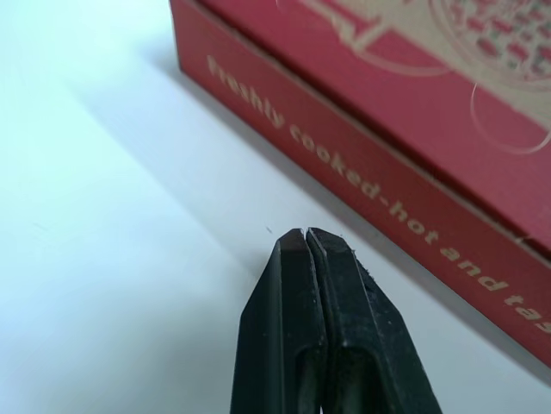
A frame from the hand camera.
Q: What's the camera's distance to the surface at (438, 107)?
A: 10.1 centimeters
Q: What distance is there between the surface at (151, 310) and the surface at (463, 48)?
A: 13.5 centimeters
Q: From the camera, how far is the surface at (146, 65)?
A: 15.6 centimeters
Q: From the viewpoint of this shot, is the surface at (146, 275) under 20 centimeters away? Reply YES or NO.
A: YES
